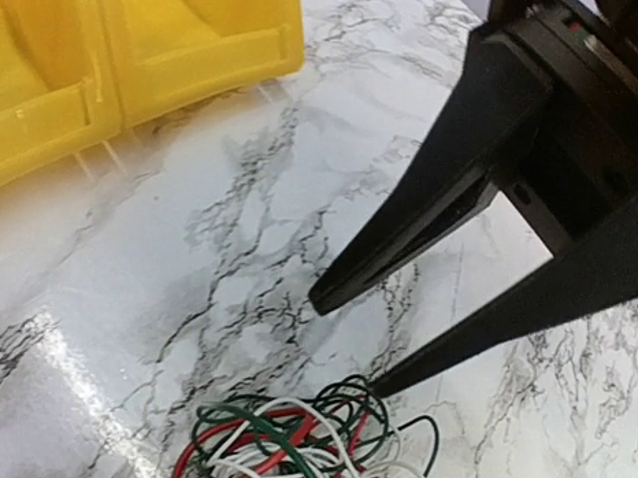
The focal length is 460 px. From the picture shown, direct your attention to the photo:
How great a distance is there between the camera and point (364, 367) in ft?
0.72

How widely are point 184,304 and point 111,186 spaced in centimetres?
6.9

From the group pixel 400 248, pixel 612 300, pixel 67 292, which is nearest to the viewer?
pixel 612 300

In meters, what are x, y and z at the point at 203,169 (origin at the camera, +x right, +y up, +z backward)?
(-0.060, 0.037, -0.236)

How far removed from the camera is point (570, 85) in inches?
3.52

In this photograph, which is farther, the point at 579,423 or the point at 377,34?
the point at 377,34

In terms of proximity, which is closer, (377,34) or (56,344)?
(56,344)

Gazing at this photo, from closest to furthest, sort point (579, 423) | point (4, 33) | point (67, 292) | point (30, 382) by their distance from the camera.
point (30, 382)
point (67, 292)
point (4, 33)
point (579, 423)

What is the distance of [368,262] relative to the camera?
106 mm

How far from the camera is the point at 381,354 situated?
0.23 metres

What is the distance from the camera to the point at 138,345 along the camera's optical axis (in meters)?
0.18

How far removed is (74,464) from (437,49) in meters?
0.43

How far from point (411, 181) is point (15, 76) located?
0.23 meters

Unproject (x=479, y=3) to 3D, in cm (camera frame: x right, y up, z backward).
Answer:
(21.6, 32.4, -55.1)

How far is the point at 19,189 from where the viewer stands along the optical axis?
0.19 m

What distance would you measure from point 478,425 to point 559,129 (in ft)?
0.61

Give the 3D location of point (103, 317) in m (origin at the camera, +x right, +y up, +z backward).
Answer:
(-0.091, -0.032, -0.179)

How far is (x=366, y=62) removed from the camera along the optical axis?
1.137 feet

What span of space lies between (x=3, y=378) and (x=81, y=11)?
15.1cm

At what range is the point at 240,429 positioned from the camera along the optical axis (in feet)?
0.56

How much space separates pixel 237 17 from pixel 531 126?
0.23 m

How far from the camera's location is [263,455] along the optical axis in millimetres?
167

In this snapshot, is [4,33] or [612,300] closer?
[612,300]
